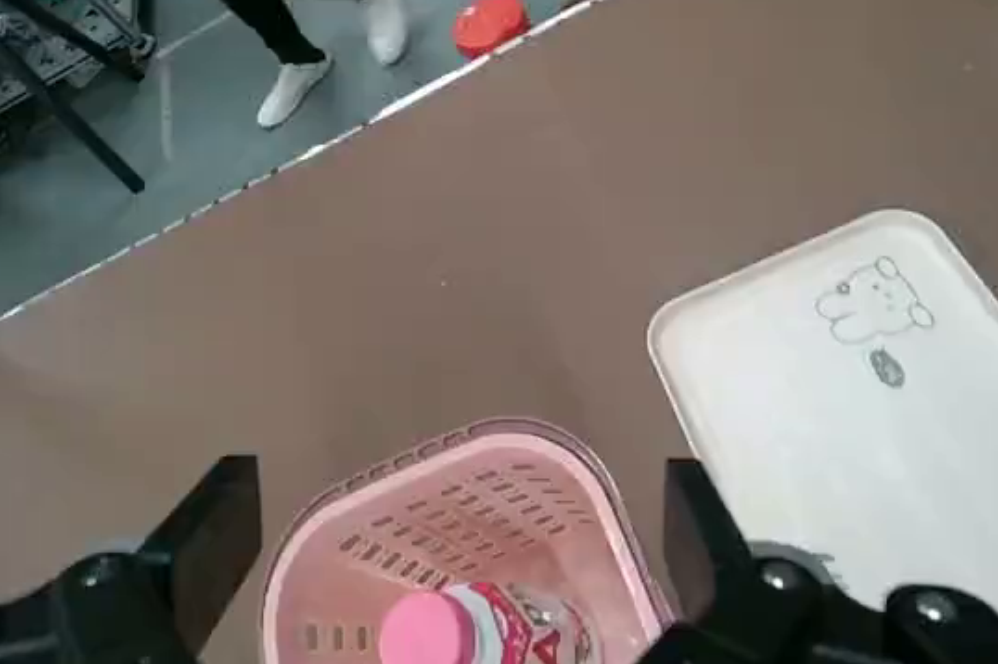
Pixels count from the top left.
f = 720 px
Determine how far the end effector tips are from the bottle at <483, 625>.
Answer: That's about 210 millimeters.
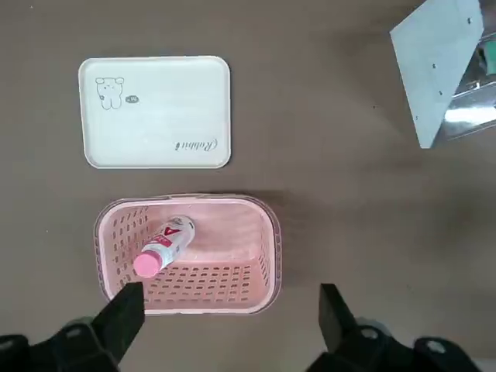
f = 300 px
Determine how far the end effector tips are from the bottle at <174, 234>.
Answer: That's about 405 millimeters.
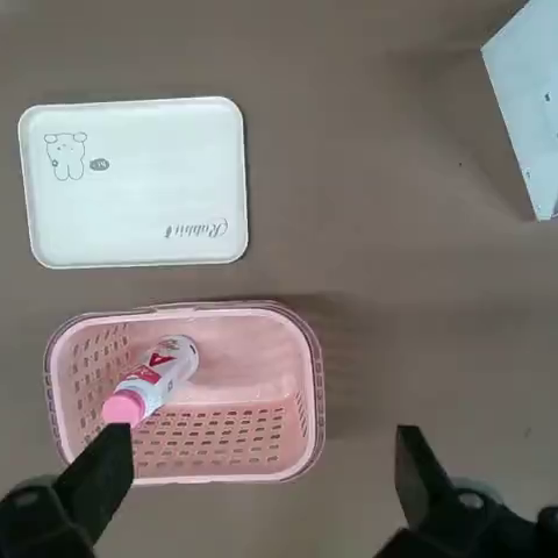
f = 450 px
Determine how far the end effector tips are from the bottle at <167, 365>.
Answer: That's about 412 millimeters.
